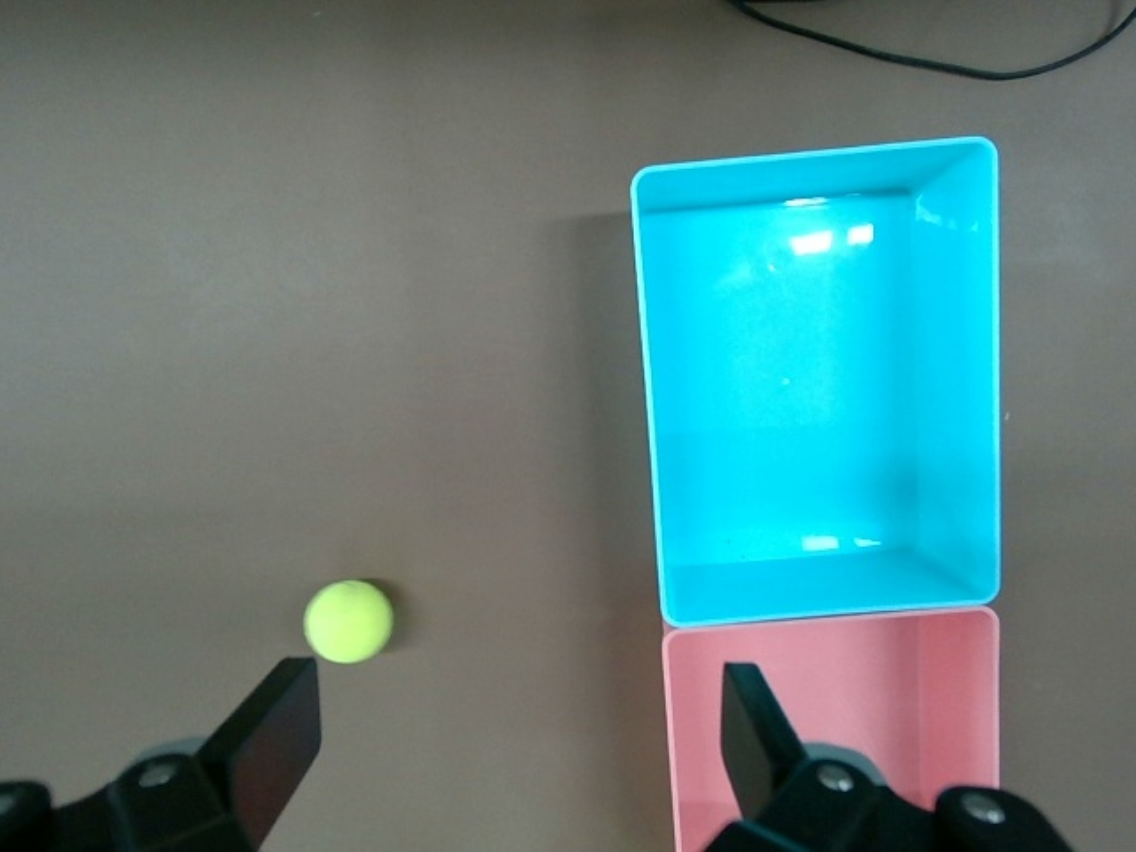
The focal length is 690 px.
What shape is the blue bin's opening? The blue bin's opening is a rectangle with rounded corners.
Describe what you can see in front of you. A yellow-green ball, an empty blue bin and a pink bin sit on a plain greyish-brown surface, with a black cable at the top and two black gripper fingers at the bottom.
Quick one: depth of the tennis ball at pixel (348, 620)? About 559 mm from the camera.
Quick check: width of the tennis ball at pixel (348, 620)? 73 mm or so.
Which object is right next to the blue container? A pink container is right next to the blue one.
